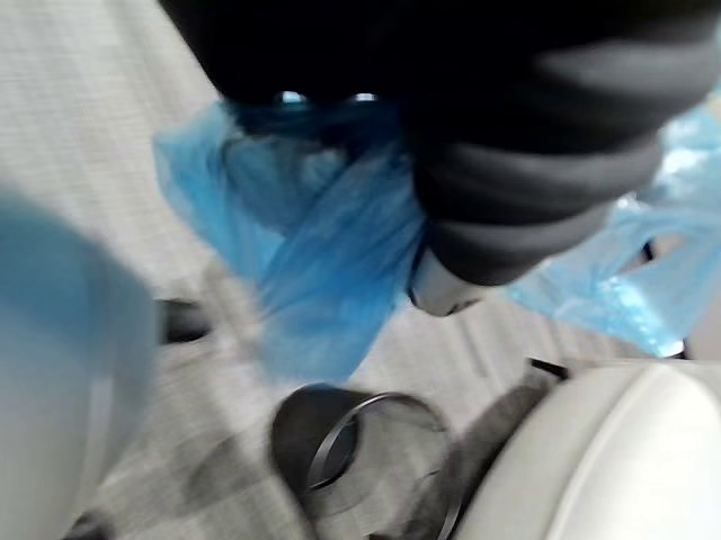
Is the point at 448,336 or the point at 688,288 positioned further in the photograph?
the point at 448,336

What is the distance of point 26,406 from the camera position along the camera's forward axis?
0.11 m

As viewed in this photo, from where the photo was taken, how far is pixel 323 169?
9.0 centimetres

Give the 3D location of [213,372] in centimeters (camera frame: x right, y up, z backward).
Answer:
(-25.0, -14.8, -53.5)

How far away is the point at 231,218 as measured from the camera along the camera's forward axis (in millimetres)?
117

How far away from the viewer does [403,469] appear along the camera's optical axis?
71.0 centimetres

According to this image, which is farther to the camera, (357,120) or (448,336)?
(448,336)

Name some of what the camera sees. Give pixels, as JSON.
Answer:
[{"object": "blue bag", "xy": [326, 253]}]

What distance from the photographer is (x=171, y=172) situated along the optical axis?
12.1 cm

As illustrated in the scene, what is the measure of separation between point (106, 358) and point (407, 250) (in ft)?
0.45

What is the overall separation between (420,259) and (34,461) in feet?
0.46

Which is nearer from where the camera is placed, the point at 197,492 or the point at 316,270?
the point at 316,270

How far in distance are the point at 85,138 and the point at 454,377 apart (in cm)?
81.3

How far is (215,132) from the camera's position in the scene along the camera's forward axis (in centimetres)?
9.9

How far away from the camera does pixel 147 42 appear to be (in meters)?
0.53

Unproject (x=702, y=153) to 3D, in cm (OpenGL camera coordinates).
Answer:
(8.4, 3.2, -8.6)

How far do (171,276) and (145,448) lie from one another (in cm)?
24.8

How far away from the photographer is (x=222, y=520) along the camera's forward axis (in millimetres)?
519
